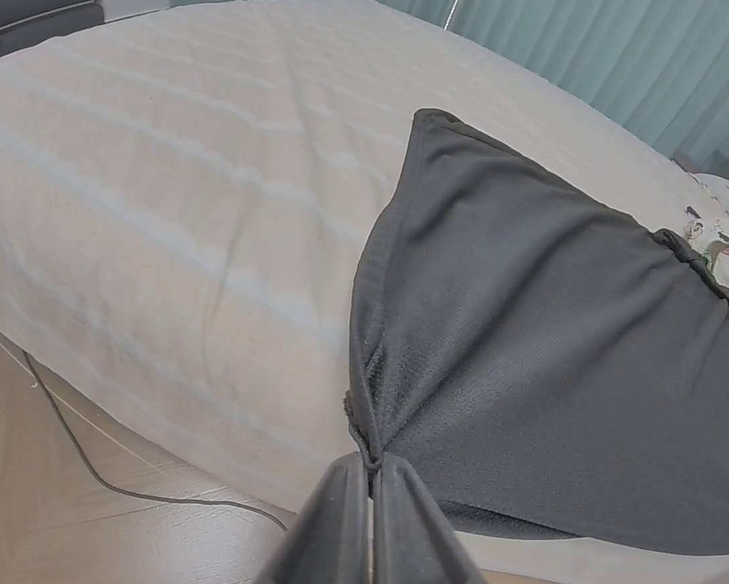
[request] Is pixel (464, 363) out past 0.1 m from the camera?
A. Yes
B. No
[reply] A.
[request] Work out how much farther pixel (540, 79) lies from the camera than pixel (355, 19) does.
A. 0.280 m
B. 0.515 m
[reply] A.
[request] Which is closest to the camera between pixel (658, 315) and pixel (615, 152)?
A. pixel (658, 315)
B. pixel (615, 152)
[reply] A.
[request] how far away is pixel (483, 80) from the camera in this shot
A. 0.657 m
B. 1.079 m
[reply] A.
[request] What's the spatial distance between pixel (464, 363) and pixel (216, 320)?
A. 0.137 m
B. 0.212 m
[reply] A.
